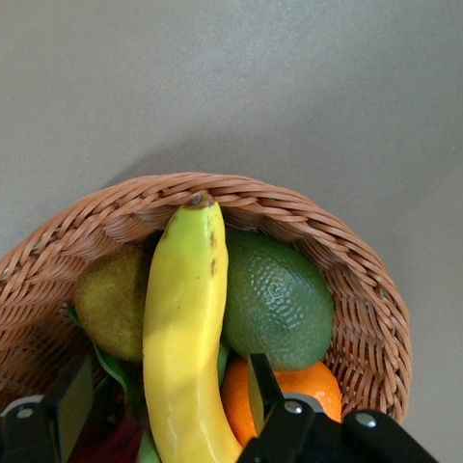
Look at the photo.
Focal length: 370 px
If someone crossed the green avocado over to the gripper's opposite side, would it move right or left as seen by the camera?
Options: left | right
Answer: left
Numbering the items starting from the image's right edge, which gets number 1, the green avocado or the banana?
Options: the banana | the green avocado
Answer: the green avocado
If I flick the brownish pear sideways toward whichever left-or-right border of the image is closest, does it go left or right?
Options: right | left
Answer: left
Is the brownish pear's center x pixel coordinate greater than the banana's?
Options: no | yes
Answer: no
